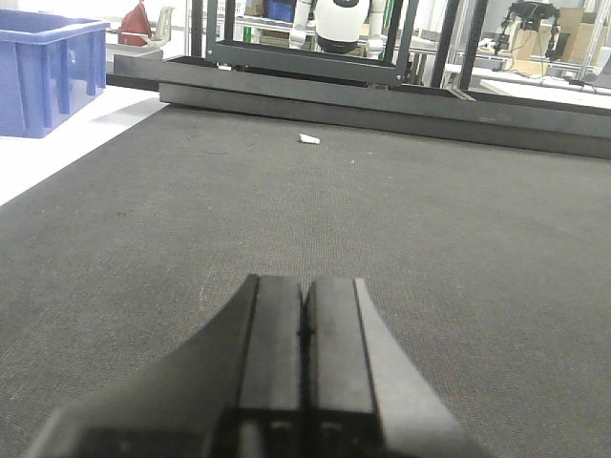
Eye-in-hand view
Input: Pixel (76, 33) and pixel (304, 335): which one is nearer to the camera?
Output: pixel (304, 335)
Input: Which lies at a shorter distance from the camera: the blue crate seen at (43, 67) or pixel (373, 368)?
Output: pixel (373, 368)
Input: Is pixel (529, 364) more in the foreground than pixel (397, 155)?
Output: Yes.
